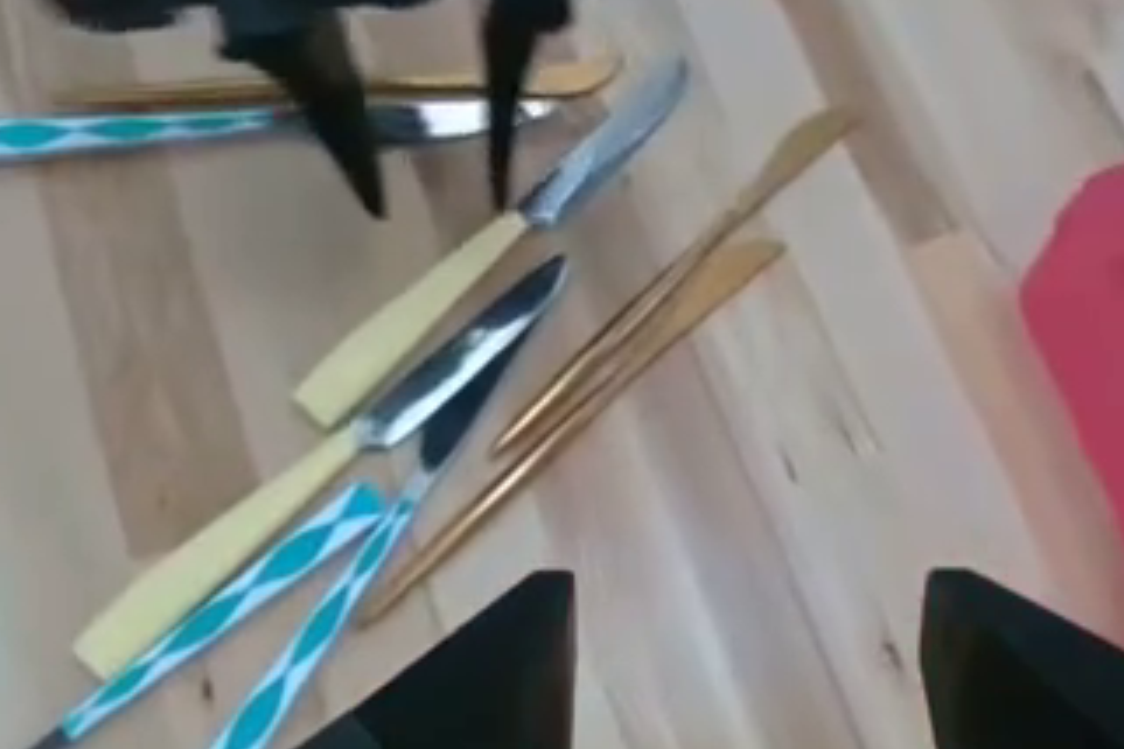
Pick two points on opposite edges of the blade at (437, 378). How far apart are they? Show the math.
True size ~ 10.1 cm
Edge pixels: (365, 443), (565, 267)
Size in the image = sqrt((565 - 365)**2 + (443 - 267)**2) = 266 px
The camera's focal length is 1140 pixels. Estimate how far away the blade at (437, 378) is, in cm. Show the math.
Depth = focal length * true size / size in the image = 1140 * 10.1 / 266 = 43.3 cm
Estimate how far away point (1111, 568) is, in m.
0.436
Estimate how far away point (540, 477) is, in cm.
41.1
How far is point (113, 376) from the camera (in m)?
0.398
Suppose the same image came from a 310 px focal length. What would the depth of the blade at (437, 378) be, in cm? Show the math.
Depth = focal length * true size / size in the image = 310 * 10.1 / 266 = 11.8 cm
